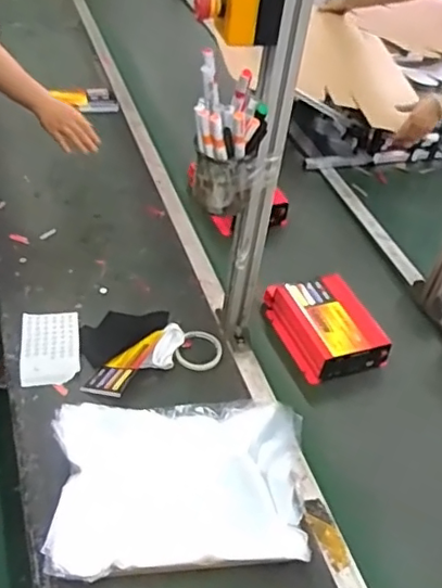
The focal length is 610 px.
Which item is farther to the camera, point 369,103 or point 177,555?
point 369,103

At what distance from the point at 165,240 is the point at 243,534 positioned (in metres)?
0.74

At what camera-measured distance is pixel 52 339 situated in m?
1.11

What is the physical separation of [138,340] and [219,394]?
0.599ft

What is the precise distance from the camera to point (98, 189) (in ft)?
5.24

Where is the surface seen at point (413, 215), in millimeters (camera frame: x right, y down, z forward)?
(492, -198, 1604)

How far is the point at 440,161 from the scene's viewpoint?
1.85m

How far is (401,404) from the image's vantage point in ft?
3.64

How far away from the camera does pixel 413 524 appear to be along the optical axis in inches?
40.65

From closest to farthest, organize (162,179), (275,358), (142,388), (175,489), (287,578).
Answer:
(287,578) < (175,489) < (142,388) < (275,358) < (162,179)

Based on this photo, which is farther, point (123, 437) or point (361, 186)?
point (361, 186)

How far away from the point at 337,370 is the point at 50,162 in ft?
2.97

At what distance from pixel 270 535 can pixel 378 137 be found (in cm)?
124.2

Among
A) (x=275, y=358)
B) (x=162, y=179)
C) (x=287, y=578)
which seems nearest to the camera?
(x=287, y=578)

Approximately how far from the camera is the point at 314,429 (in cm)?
110.3

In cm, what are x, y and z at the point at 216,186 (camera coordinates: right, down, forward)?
(-0.7, -15.6, 90.6)

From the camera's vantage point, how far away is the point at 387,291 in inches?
53.33

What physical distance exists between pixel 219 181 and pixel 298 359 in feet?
1.39

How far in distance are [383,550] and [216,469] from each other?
35.2 centimetres

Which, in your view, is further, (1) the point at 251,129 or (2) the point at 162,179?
(2) the point at 162,179

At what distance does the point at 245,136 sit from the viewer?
859 millimetres

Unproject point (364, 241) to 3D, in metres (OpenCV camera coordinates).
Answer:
(0.342, -0.122, 1.484)

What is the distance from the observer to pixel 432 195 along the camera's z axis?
1.71 meters
